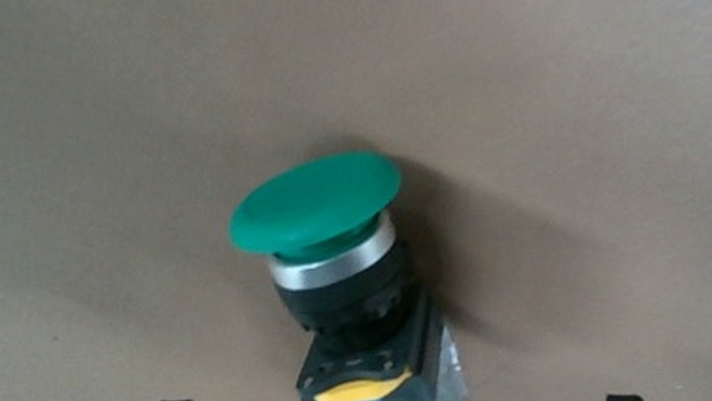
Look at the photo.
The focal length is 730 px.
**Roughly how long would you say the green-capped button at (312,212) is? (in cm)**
about 3.8 centimetres

